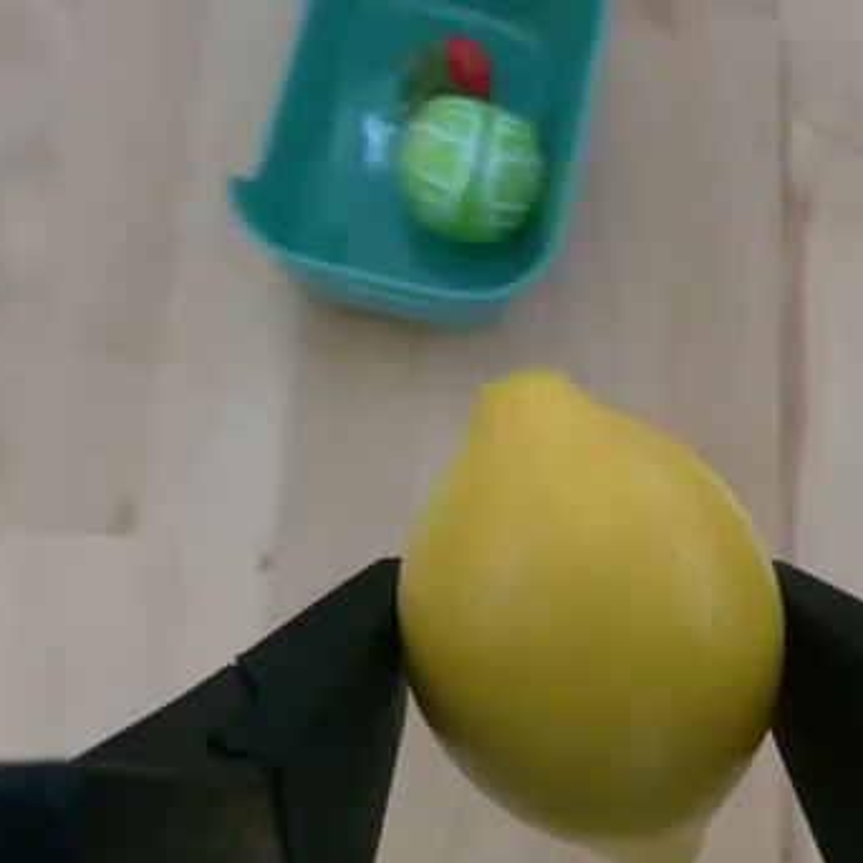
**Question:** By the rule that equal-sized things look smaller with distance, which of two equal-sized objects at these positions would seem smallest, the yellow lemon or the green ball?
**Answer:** the green ball

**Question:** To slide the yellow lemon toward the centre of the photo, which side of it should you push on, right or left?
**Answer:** right

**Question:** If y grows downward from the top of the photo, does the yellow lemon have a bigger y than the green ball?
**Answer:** yes

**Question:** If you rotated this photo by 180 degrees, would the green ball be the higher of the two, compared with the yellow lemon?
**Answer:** no

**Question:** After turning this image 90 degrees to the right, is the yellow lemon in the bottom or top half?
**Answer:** bottom

